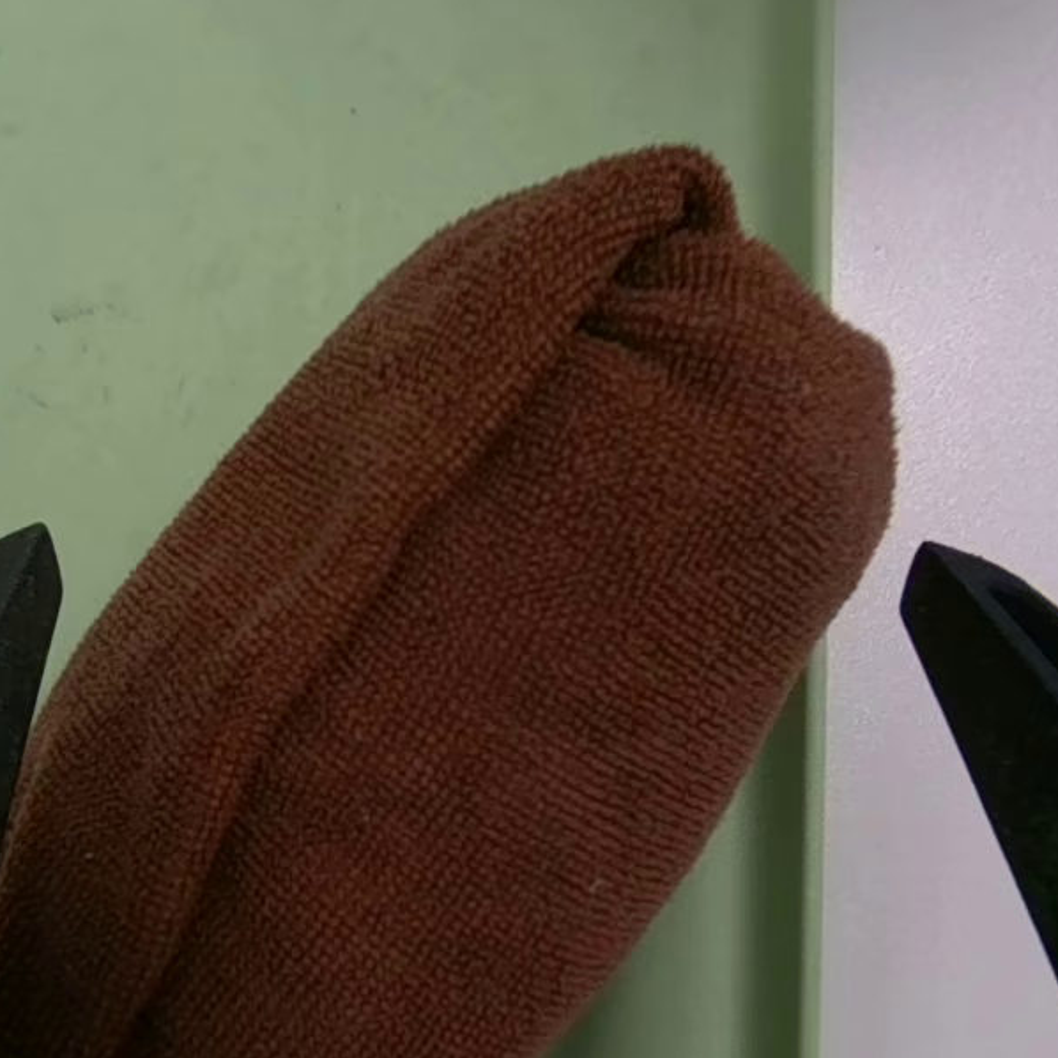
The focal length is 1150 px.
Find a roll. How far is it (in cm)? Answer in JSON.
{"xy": [421, 706], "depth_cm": 11.0}
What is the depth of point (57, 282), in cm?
17.5
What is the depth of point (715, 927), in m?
0.176
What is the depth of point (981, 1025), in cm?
18.0
